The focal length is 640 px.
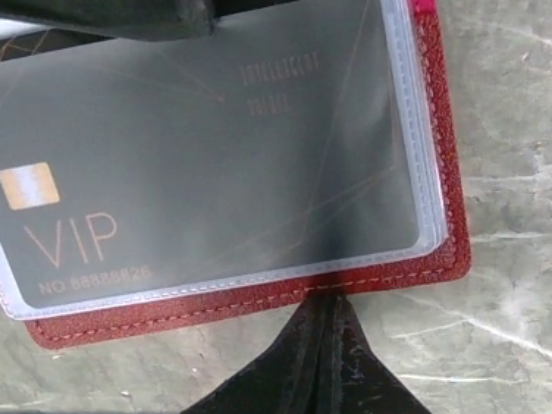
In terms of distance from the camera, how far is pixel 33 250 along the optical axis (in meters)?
0.139

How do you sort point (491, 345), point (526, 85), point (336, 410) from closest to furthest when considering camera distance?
1. point (336, 410)
2. point (526, 85)
3. point (491, 345)

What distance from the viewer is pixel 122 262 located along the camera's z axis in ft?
0.455

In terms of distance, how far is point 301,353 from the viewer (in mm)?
105

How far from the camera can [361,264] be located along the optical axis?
0.135 metres

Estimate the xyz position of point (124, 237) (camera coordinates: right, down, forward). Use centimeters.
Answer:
(-3.1, 0.6, 13.6)

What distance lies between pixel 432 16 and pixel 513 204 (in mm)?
44

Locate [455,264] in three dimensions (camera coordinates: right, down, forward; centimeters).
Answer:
(4.1, 1.3, 13.9)

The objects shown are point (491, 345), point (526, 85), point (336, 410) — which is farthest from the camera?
point (491, 345)

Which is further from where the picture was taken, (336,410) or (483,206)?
(483,206)

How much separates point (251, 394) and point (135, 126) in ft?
0.200

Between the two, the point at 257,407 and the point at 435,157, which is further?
the point at 435,157

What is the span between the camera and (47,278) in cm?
14.2

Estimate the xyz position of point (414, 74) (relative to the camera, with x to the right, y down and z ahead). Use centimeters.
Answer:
(2.6, -2.5, 11.7)

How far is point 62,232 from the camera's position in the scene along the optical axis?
13.7cm

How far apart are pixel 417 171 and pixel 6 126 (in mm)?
80

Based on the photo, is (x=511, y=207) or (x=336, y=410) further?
(x=511, y=207)

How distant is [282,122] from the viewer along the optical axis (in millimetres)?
123

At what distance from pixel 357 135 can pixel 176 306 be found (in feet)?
0.200

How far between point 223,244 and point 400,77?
50 millimetres

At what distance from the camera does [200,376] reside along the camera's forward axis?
0.541 feet

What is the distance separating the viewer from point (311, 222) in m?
0.131

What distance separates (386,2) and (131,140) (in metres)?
0.055
